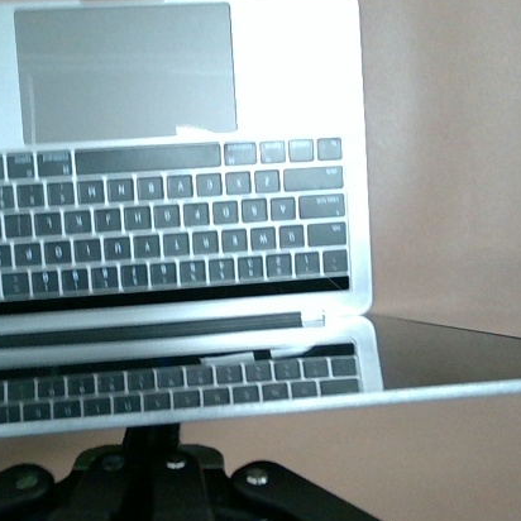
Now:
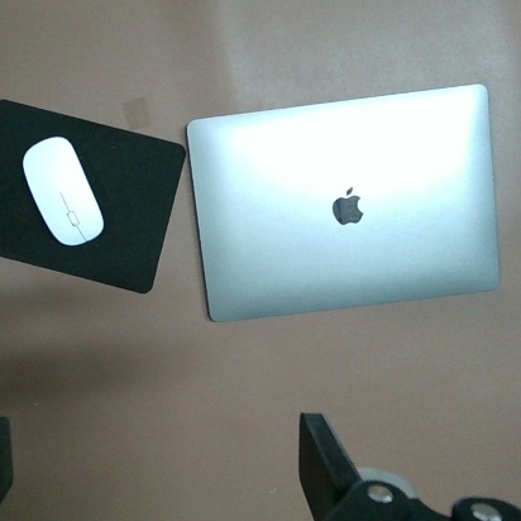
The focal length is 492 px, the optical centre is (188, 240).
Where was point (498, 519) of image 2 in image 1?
on the gripper
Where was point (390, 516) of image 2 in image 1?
on the gripper
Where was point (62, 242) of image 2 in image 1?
out of view
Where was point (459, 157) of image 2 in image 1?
[317, 99]
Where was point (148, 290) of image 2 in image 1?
out of view
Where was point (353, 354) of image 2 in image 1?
hidden
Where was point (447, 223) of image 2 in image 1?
[297, 202]
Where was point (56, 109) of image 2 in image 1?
out of view
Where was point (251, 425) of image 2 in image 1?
out of view
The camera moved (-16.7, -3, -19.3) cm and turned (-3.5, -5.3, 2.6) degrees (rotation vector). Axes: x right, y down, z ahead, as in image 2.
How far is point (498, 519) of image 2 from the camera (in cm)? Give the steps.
Match in image 1: it moves with the camera, so can't triangulate
Depth ~ 9.2 cm
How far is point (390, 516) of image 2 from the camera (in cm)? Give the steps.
Match in image 1: it moves with the camera, so can't triangulate
Depth ~ 9.7 cm
